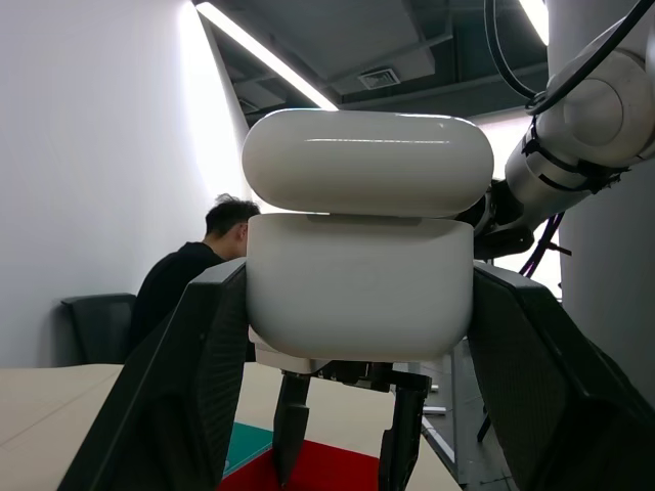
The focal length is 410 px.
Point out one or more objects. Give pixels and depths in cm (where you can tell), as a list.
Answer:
- case (358, 286): 8.5 cm
- seated person (176, 272)

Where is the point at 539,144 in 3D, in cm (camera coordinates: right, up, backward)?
(15.4, 7.4, -28.9)

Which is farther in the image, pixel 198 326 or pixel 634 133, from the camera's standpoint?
pixel 634 133

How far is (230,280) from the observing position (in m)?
0.083

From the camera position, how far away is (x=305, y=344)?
0.086 meters

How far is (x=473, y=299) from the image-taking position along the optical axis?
0.091 meters

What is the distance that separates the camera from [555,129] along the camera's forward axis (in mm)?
270

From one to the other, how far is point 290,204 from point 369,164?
18mm

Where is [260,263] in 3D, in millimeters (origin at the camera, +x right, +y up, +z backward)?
(-15, -4, -89)

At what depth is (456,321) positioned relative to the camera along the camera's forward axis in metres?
0.085

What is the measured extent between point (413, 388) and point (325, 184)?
0.158m

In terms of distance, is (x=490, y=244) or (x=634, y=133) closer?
(x=634, y=133)

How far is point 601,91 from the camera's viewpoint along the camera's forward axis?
241 millimetres

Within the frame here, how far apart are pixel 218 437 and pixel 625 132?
0.925 feet

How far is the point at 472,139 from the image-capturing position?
7.9 cm

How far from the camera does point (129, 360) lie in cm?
6.5

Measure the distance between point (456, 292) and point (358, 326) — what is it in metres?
0.022

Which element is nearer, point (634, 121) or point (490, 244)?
point (634, 121)
